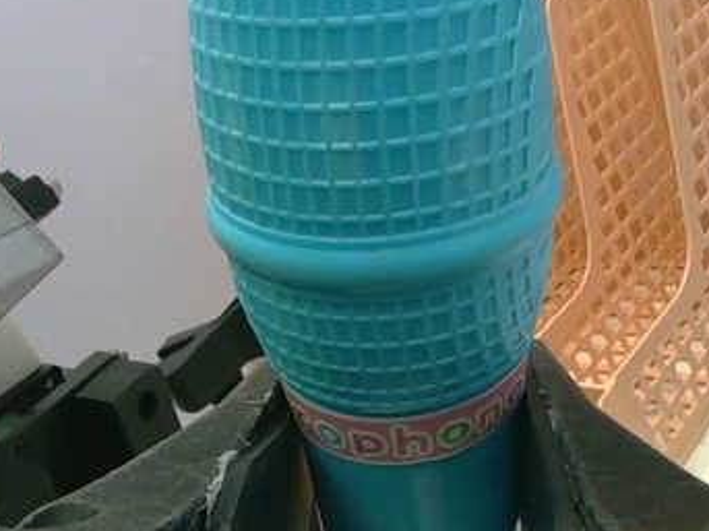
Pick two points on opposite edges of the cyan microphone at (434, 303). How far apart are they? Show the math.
Actual size ≈ 3.5 cm
Edges: (250, 321), (542, 293)
Size in pixels = √((542 - 250)² + (321 - 293)²) = 293 px
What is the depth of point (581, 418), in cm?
10.3
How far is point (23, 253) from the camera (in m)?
0.16
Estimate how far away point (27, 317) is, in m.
0.63
